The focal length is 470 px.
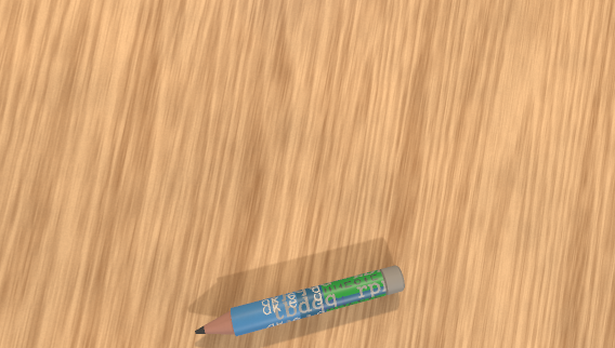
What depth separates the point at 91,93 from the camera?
232 millimetres

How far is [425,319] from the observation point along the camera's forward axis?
0.24 m

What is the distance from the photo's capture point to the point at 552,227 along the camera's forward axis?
25.1 cm

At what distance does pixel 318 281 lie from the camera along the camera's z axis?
9.39 inches

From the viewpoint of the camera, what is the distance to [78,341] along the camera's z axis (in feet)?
0.75

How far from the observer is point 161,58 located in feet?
0.77

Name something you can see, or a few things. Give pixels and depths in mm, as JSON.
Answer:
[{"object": "marker", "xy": [307, 303], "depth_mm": 224}]

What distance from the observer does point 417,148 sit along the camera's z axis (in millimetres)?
246

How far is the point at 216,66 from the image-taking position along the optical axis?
0.24 metres
